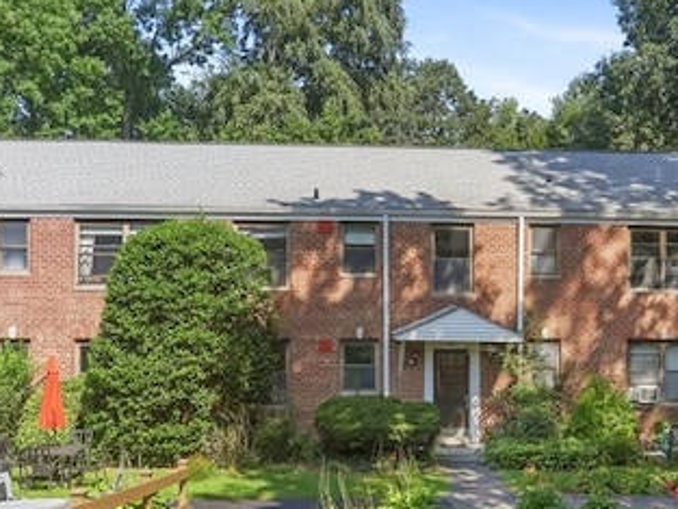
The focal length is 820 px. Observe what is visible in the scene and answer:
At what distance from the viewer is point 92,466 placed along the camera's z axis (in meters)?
14.5

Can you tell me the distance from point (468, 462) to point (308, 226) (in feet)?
21.5

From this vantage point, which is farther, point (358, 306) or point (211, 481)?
point (358, 306)

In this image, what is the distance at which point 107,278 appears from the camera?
17.7 m

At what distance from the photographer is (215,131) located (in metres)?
40.3

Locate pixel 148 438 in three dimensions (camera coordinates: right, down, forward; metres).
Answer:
(-3.60, 3.53, 15.90)

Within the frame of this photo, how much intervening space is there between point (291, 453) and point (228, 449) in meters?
1.30

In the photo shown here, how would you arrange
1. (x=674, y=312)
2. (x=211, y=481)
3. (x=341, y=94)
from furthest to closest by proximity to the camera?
(x=341, y=94) > (x=674, y=312) > (x=211, y=481)

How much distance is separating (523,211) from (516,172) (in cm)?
323

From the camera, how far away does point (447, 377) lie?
61.7ft

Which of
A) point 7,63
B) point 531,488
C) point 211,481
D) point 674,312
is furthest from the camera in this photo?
point 7,63

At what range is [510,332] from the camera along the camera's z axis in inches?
707

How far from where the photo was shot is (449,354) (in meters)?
18.8

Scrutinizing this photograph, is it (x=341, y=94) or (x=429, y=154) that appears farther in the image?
(x=341, y=94)

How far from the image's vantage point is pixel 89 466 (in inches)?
570

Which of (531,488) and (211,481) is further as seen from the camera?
(211,481)

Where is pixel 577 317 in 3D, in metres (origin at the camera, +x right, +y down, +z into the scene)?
(5.60, 1.47, 18.88)

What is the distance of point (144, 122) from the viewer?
4073 centimetres

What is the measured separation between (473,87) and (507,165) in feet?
103

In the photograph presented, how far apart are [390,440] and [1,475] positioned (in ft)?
26.6

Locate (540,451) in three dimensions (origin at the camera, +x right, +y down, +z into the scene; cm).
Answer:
(397, 389, 1570)

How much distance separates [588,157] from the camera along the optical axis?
2331cm

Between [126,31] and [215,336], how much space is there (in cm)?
2467
